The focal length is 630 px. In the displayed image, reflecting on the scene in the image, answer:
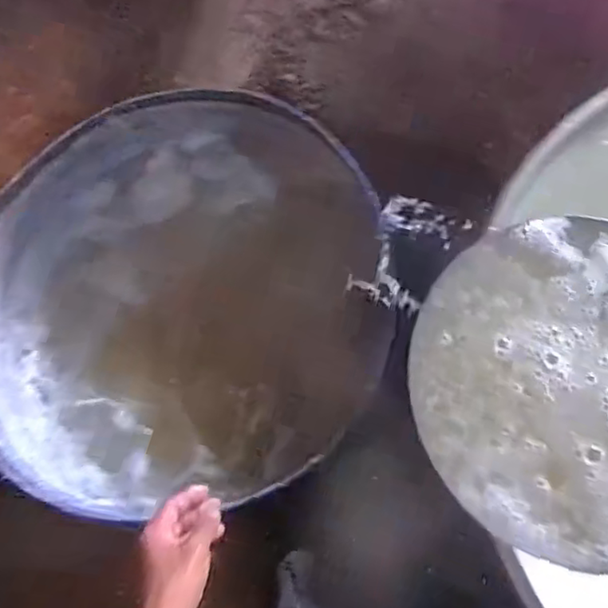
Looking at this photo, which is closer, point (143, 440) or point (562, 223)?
point (562, 223)

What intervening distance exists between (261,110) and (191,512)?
0.609 meters

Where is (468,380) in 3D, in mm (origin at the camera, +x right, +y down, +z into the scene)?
(143, 65, 547)

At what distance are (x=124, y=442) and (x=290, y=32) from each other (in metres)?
1.158

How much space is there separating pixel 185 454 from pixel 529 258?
1.900ft

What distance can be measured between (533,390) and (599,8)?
118.1cm

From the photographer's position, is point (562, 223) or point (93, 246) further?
point (93, 246)

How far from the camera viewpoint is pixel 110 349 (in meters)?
0.991

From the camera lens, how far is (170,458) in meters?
0.930

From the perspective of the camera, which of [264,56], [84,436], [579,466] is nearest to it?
[579,466]

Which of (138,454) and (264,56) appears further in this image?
(264,56)

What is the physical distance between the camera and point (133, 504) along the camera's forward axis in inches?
35.12

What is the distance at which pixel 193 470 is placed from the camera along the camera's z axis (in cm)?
91.6

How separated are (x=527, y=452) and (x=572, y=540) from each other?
73mm

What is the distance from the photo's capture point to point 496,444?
1.748ft

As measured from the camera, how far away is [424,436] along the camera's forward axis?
547 mm

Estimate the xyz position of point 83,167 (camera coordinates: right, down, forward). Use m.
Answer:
(-0.327, -0.207, 0.950)

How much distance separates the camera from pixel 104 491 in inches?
35.40

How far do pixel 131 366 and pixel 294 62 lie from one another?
98.8 centimetres

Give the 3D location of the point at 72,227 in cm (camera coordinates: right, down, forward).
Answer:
(-34.6, -11.8, 97.2)

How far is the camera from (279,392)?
3.062ft

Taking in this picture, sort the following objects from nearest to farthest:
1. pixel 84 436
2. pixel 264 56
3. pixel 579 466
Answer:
pixel 579 466 → pixel 84 436 → pixel 264 56

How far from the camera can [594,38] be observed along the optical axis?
1342mm
